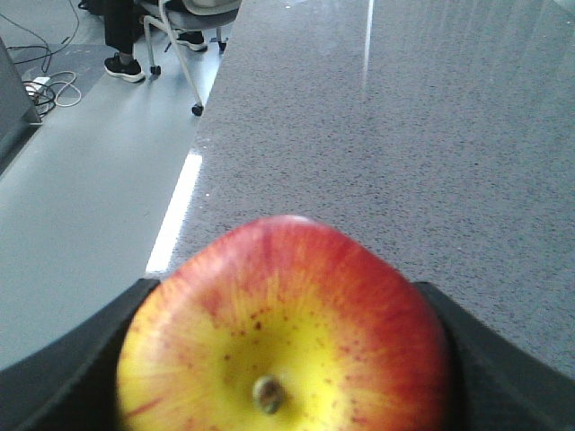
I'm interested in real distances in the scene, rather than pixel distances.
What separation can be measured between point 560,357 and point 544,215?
17.6cm

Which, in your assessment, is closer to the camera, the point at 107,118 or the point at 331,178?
the point at 331,178

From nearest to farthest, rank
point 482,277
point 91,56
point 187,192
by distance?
point 482,277 < point 187,192 < point 91,56

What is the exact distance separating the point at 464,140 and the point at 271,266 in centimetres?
57.7

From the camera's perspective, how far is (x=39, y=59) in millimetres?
2741

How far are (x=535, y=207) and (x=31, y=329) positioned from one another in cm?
143.2

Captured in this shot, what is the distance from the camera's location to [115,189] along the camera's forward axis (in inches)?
72.52

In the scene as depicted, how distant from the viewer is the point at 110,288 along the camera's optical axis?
1484 millimetres

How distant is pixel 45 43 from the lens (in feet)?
9.54

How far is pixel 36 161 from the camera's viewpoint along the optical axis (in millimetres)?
2005

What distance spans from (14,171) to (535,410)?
225.9 cm

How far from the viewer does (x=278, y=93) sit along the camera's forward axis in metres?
0.71

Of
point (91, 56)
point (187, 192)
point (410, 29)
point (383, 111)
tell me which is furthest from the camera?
point (91, 56)

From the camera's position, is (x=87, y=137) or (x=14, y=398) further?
(x=87, y=137)

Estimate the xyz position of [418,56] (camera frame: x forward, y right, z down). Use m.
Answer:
(0.787, 0.233, -0.258)

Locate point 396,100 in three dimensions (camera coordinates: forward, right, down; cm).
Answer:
(68.6, 17.0, -15.8)

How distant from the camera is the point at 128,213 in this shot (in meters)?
1.74

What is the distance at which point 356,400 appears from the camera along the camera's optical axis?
0.08 meters

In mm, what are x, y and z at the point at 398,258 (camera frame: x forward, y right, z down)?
(462, 117, 59)

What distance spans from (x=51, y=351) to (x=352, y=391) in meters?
0.06

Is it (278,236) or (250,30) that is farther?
(250,30)

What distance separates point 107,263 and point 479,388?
163.4 centimetres

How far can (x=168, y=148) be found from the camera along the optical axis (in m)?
2.04
